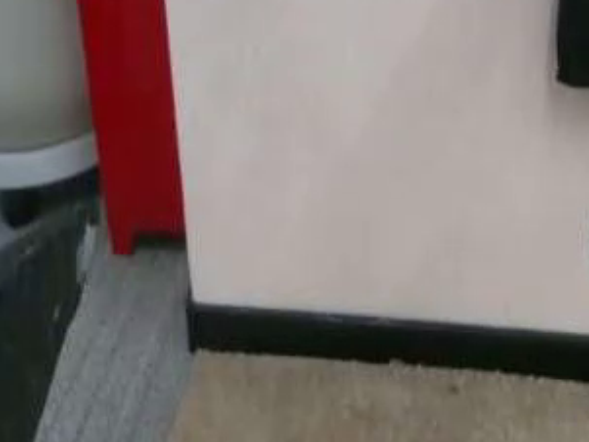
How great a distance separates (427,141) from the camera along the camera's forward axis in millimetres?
692

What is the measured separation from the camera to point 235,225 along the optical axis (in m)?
0.77

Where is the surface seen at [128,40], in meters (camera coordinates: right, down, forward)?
(-0.219, -0.178, 0.834)

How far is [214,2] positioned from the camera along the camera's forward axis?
0.67 metres

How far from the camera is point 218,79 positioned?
697mm

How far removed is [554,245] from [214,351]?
0.43 meters

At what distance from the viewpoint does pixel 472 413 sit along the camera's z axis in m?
0.75

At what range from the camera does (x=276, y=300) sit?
803 millimetres

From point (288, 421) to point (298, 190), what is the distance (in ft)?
0.68

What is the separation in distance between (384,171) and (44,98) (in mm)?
556

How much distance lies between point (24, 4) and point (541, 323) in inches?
30.02

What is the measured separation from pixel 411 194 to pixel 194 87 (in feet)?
0.85

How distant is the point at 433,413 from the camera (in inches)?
29.59

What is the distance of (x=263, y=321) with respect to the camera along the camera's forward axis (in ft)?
2.65

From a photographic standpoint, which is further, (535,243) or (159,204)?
(159,204)

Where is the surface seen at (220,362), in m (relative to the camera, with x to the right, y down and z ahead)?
(-0.096, 0.138, 0.818)

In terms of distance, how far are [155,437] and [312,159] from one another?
1.020 ft

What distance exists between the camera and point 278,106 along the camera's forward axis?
2.299ft

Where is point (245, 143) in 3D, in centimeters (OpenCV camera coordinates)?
(-5.5, -6.6, 72.3)

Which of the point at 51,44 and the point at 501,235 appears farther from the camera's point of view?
the point at 51,44
